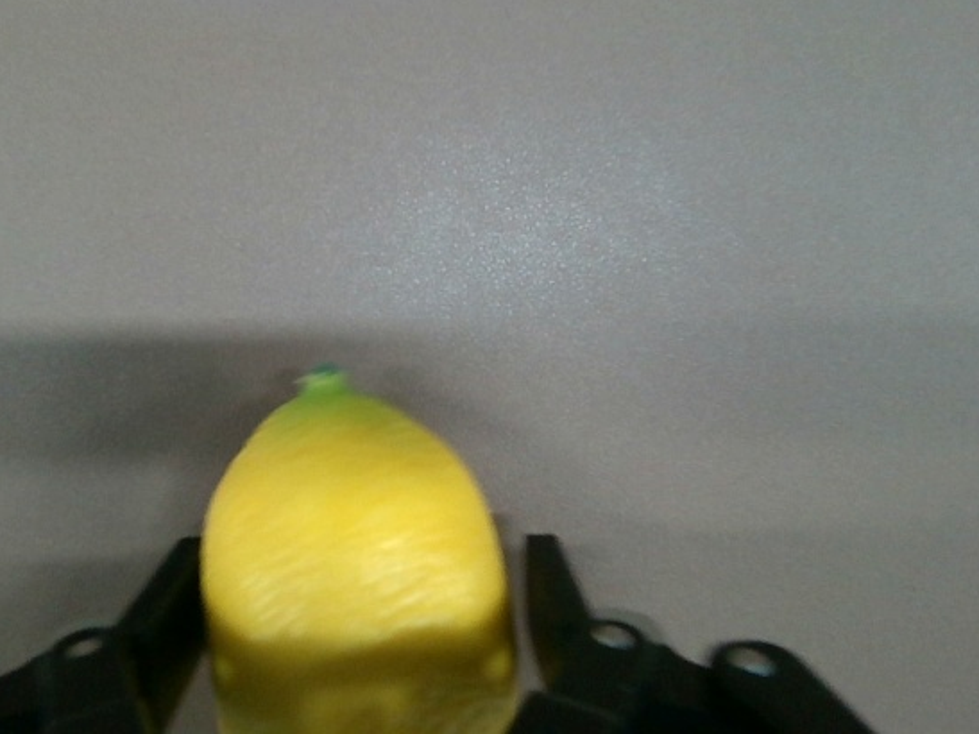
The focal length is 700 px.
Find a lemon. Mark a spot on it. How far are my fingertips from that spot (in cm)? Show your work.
Where the fingertips would meet: at (370, 559), depth ≈ 16.4 cm
Lemon: at (353, 573), depth ≈ 11.6 cm
Ahead = object depth - fingertip depth = 11.6 - 16.4 = -4.8 cm
Right of the fingertips ≈ 0.0 cm
Down from the fingertips ≈ -1.5 cm
Distance = √(ahead² + right² + down²) = √((-4.8)² + 0.0² + (-1.5)²) = 5.0 cm
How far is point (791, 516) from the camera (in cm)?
17.2
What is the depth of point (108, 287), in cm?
16.2
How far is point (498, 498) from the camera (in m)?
0.168
